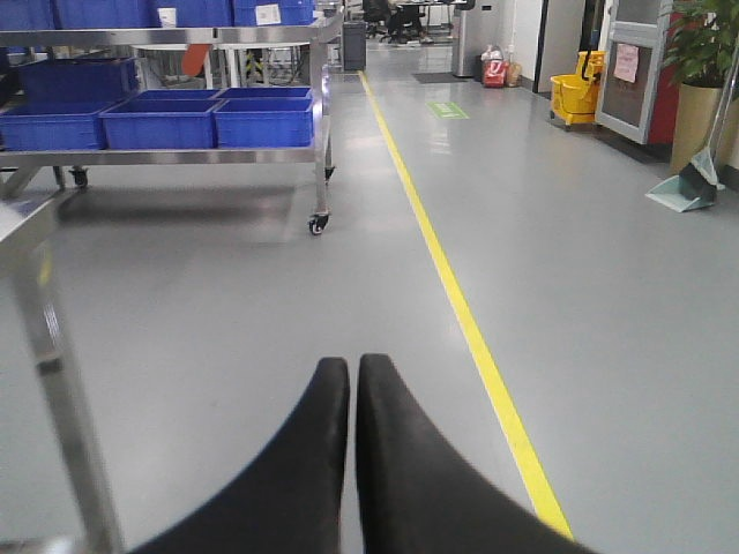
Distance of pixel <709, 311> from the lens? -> Maybe 1.9 m.
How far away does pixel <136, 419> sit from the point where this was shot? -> Close to 1.5 m.
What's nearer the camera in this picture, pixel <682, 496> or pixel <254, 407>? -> Pixel <682, 496> is closer to the camera.
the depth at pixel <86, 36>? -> Close to 2.2 m.
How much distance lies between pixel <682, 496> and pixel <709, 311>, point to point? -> It comes to 0.9 m.
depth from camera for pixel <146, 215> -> It's 2.8 m away.
